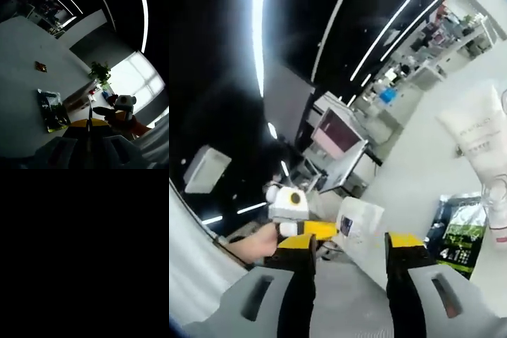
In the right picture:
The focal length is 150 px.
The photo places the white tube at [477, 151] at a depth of 8.2cm.
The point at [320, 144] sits 94.0cm from the camera.
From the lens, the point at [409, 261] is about 6.4cm away.
